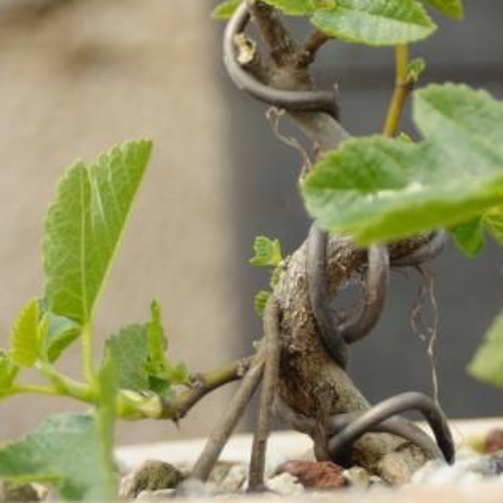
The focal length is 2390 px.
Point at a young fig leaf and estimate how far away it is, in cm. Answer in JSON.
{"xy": [90, 227], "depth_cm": 38.0}
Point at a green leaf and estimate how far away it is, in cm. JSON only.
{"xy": [427, 170], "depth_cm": 34.2}
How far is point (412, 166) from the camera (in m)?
0.343
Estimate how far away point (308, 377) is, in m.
0.406
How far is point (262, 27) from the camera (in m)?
0.412
